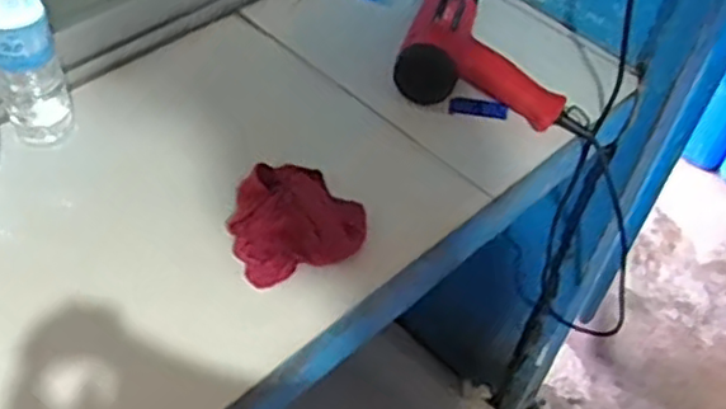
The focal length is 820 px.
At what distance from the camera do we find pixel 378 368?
156.0cm

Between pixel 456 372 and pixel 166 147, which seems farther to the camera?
pixel 456 372

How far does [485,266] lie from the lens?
1343 mm

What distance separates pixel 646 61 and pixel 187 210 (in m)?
0.557

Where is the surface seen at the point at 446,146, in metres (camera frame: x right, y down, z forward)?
(0.089, -0.062, 0.885)

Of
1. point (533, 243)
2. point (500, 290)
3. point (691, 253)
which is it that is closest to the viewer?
point (533, 243)

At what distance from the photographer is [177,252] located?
2.583 ft

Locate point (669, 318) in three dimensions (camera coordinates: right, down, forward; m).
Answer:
(0.666, 0.247, 1.791)

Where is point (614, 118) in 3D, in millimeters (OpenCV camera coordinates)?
(302, -102, 991)

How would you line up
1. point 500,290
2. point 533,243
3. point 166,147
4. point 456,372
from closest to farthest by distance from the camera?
point 166,147 → point 533,243 → point 500,290 → point 456,372

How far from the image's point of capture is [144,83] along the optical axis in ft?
2.967

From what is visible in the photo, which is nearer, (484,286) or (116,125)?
(116,125)

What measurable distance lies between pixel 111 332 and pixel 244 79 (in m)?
0.347

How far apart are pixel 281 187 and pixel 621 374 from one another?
117.7 centimetres

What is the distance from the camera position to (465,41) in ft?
3.047

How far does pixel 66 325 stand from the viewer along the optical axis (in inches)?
27.45

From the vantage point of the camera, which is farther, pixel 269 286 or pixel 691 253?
pixel 691 253

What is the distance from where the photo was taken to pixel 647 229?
1907 mm

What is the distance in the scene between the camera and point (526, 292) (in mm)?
1354

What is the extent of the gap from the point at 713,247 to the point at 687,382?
1.217ft

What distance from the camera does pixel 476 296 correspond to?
1.432 metres

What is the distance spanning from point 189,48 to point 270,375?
41.8cm

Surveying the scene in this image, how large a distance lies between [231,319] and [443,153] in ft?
0.973
